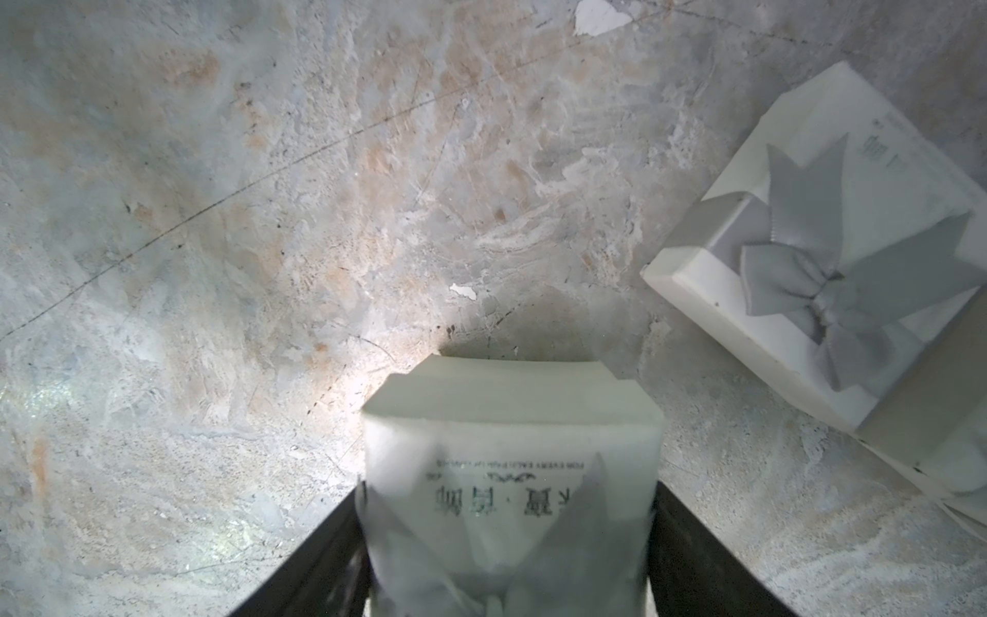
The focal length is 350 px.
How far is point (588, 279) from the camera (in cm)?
14.6
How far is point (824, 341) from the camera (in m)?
0.106
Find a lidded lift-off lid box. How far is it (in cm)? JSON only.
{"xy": [507, 427], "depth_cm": 8.0}
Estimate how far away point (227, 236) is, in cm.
14.9
